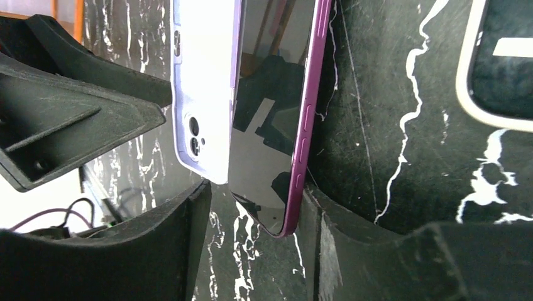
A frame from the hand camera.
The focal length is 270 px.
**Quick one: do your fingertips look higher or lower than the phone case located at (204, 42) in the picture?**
lower

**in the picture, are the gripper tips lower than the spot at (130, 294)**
no

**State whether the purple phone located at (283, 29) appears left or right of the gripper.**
right

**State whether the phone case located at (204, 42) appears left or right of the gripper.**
left

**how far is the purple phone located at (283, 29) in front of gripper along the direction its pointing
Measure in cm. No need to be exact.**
4 centimeters

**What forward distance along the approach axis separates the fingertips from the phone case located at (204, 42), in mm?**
105 millimeters

